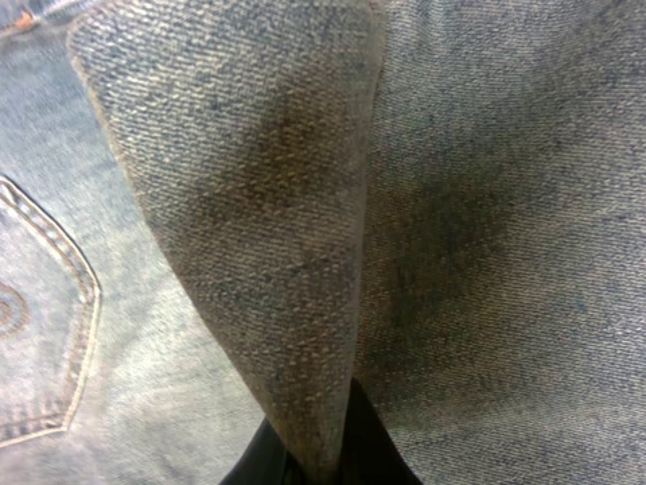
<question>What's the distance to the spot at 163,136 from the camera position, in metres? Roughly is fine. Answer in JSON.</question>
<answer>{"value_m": 0.10}</answer>
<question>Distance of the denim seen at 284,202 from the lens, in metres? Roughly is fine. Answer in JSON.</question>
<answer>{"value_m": 0.10}</answer>
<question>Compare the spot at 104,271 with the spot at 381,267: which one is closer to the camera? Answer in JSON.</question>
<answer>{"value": "spot at 381,267"}</answer>
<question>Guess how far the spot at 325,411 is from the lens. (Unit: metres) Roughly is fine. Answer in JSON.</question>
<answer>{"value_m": 0.08}</answer>
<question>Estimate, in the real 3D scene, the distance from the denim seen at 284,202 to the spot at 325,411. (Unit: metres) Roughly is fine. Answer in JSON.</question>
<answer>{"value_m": 0.05}</answer>
